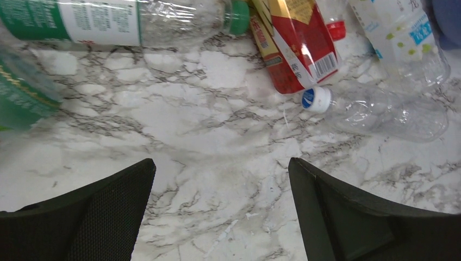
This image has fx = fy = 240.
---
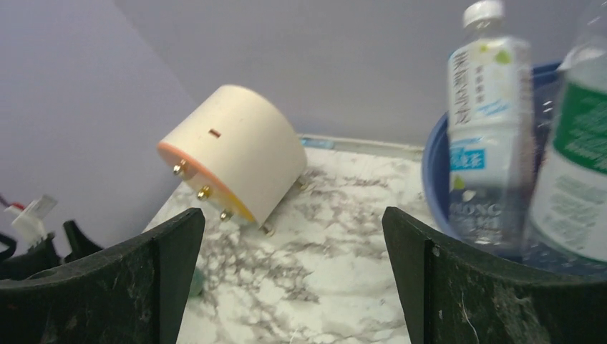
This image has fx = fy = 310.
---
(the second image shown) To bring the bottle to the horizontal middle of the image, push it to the left.
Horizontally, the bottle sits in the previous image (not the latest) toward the right.
